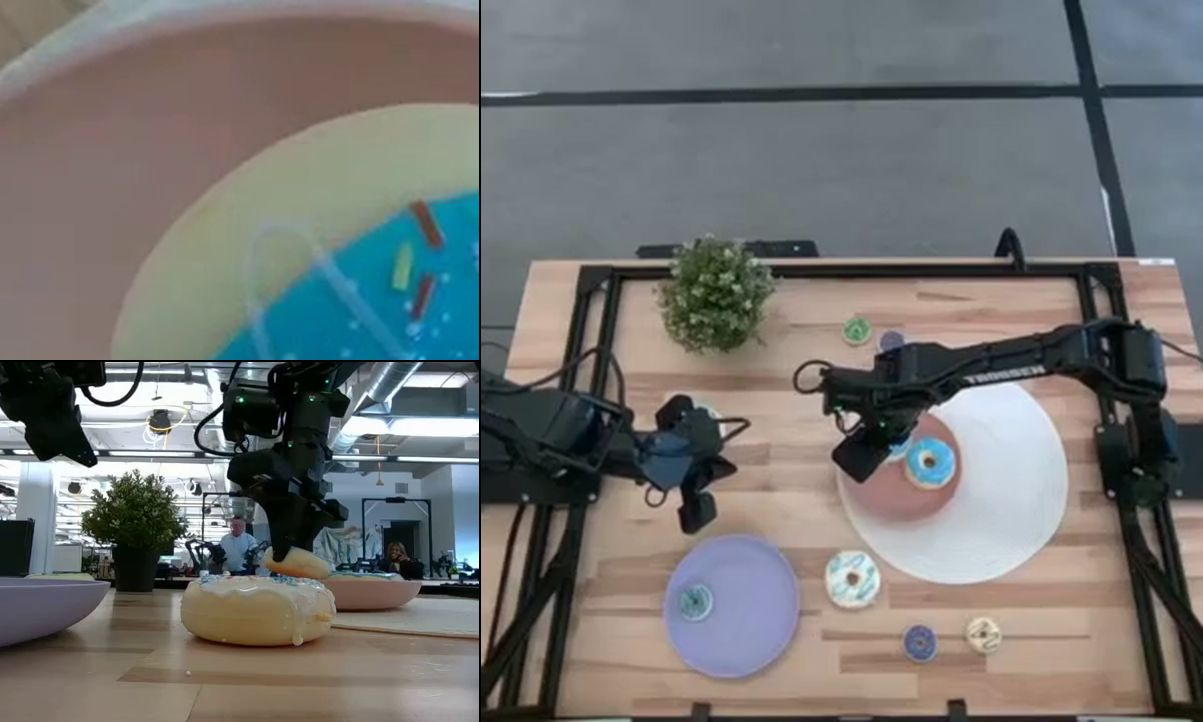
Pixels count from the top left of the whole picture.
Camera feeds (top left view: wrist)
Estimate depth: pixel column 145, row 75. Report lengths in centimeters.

12.3 cm

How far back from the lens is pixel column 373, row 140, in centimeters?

8.8 cm

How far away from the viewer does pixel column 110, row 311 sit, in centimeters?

14.4 cm

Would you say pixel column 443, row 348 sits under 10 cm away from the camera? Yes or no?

yes

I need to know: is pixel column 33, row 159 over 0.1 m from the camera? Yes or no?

yes

